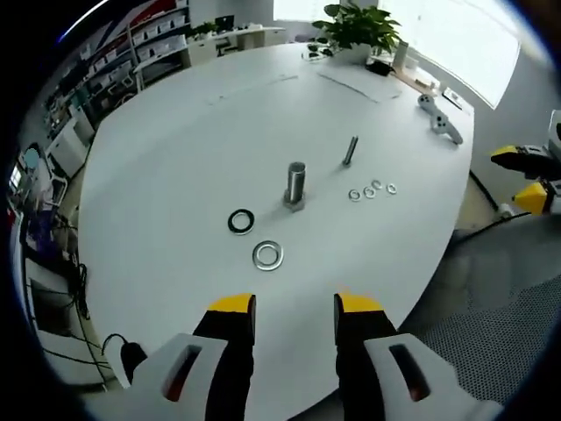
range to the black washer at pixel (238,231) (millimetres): 224
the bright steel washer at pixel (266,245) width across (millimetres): 36
